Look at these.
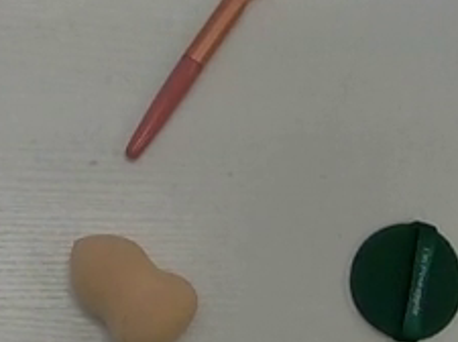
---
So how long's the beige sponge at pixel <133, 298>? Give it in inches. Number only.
2.2
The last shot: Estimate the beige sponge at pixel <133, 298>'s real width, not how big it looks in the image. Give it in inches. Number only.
1.4
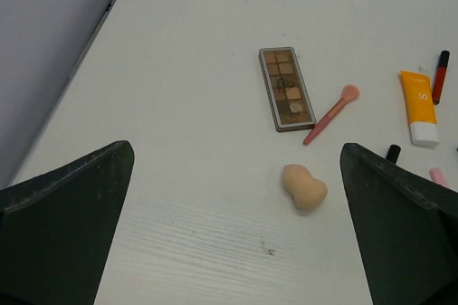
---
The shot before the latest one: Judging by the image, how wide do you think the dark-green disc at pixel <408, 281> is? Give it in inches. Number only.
2.0
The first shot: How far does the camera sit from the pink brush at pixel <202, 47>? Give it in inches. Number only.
13.6
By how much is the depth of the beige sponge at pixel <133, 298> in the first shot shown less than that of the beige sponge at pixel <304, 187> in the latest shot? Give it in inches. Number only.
3.0
